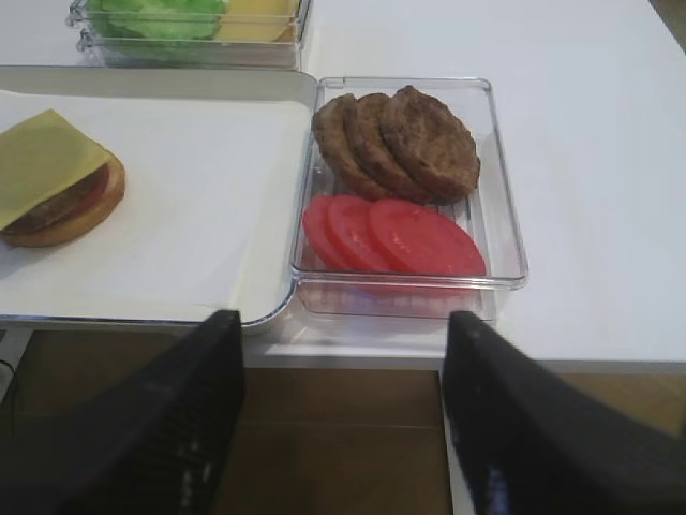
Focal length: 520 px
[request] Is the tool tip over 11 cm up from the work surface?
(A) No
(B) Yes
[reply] B
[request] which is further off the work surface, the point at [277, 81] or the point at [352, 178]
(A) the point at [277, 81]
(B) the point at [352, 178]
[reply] B
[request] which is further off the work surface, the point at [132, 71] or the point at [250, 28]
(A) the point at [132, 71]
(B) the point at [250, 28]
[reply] B
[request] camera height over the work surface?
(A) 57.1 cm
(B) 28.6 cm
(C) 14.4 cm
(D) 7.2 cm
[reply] B
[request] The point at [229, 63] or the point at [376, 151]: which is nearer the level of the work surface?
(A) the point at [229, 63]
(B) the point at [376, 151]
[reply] A
